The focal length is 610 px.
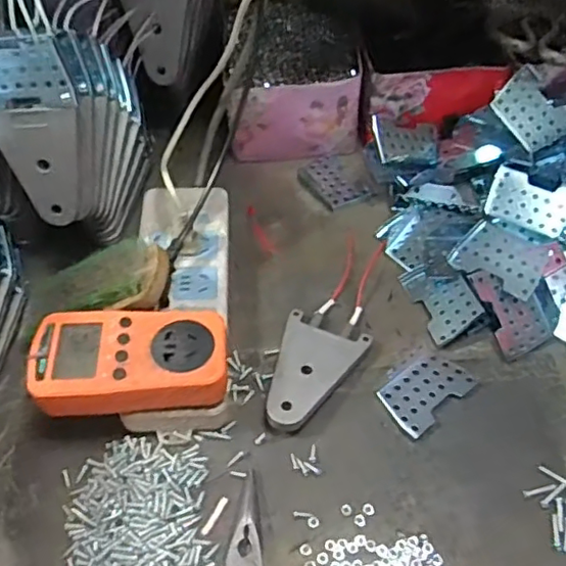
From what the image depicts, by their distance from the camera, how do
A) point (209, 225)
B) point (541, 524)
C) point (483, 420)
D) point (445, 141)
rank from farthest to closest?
1. point (445, 141)
2. point (209, 225)
3. point (483, 420)
4. point (541, 524)

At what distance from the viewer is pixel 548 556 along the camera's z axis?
390 millimetres

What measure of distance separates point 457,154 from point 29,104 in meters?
0.381

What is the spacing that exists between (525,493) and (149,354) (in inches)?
10.76

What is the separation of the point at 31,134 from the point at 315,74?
0.301m

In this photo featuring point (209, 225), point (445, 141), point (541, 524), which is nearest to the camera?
point (541, 524)

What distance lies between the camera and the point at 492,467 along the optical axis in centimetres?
42.7

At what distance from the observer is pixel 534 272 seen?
0.476 metres

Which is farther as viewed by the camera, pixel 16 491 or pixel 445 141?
pixel 445 141

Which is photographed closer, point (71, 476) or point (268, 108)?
point (71, 476)

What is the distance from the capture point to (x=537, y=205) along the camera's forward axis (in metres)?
0.509

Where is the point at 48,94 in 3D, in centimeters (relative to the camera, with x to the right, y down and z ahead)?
(-16.2, -13.0, 42.8)

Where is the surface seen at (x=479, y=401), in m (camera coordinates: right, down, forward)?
(0.147, 0.089, 0.455)

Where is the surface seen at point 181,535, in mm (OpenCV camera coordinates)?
(-67, 167, 396)

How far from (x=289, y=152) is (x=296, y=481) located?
33.4 cm

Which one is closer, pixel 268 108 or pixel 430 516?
pixel 430 516

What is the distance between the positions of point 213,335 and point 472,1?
0.481 metres

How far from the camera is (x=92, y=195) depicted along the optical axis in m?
0.495

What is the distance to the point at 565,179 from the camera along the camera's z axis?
54.1cm

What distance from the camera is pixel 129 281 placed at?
1.384ft

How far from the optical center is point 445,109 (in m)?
0.601

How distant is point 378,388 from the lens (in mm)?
463

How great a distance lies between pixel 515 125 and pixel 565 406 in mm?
262
